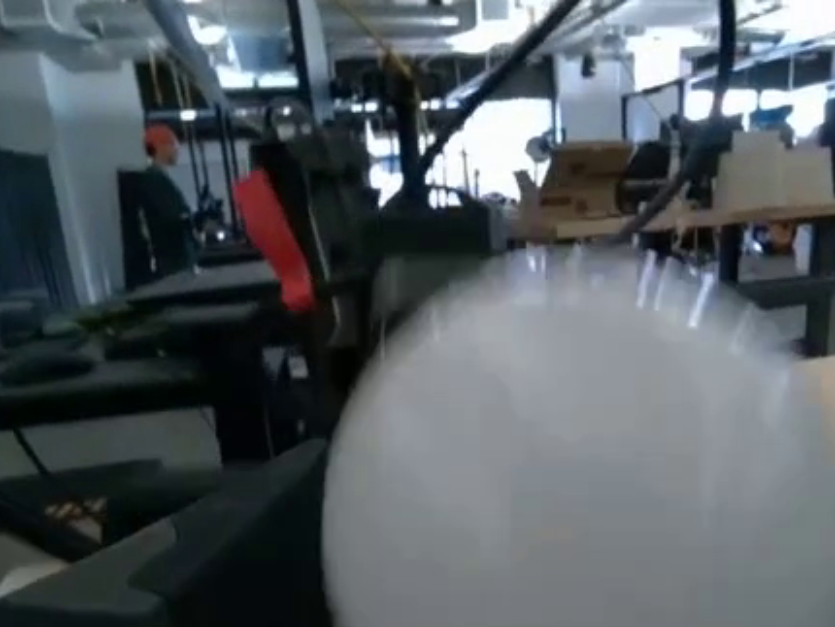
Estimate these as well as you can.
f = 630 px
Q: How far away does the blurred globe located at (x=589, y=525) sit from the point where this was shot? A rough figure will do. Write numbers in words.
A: Seven centimetres.
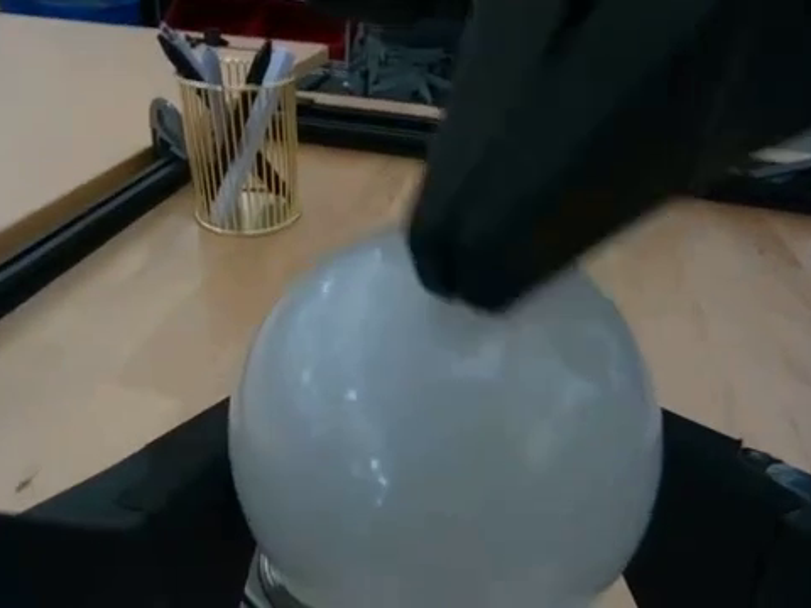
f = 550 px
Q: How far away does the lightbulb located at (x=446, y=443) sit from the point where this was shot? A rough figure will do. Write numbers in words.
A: Six centimetres.
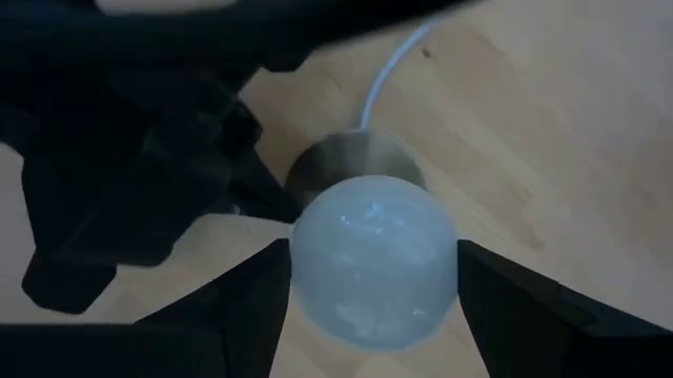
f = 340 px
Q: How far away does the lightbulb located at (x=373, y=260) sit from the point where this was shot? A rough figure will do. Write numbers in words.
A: Ten centimetres.
